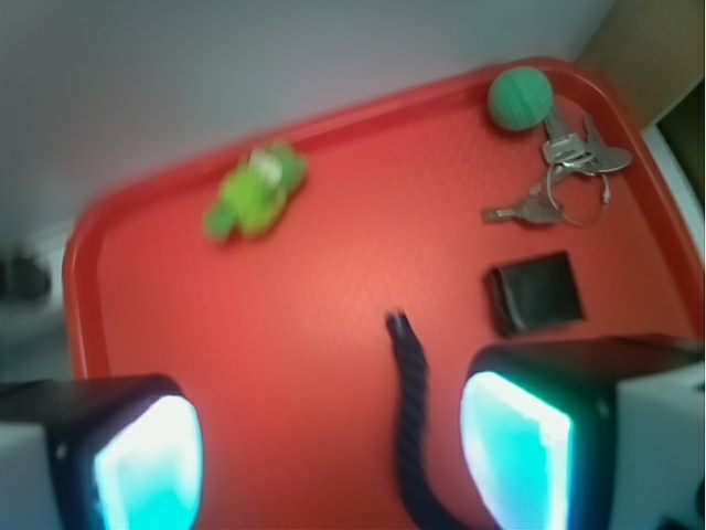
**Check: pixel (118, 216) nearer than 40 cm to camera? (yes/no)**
Yes

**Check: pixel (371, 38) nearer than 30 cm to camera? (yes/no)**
Yes

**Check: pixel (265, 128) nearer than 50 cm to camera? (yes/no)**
Yes

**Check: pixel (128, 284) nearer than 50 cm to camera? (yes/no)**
Yes

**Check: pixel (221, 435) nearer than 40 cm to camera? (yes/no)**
Yes

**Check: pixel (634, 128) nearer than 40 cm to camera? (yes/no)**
Yes

